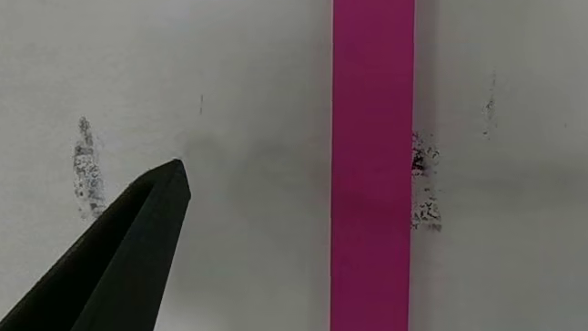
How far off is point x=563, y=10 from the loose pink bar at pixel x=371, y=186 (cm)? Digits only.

6

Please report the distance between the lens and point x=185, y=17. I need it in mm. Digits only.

144

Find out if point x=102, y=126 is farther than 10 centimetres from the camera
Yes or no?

yes

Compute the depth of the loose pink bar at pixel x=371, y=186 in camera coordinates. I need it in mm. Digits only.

130

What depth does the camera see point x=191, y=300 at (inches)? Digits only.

6

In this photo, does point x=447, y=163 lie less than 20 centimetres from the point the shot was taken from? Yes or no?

yes

